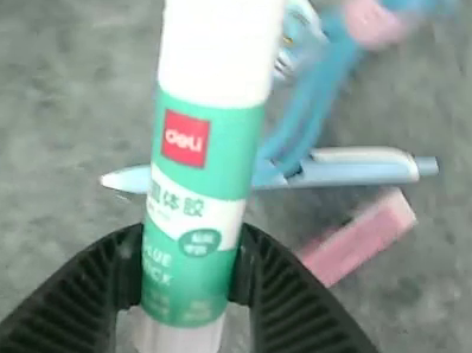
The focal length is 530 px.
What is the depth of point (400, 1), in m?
0.228
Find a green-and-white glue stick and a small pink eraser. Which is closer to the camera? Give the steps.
Green-and-white glue stick: pixel (224, 1), depth ≈ 9.1 cm
Small pink eraser: pixel (345, 248), depth ≈ 22.6 cm
Compare the depths: 9.1 < 22.6
Closer to the camera: green-and-white glue stick
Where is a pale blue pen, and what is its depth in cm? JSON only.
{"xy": [351, 165], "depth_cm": 22.8}
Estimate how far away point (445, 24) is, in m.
0.234
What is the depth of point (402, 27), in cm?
23.1
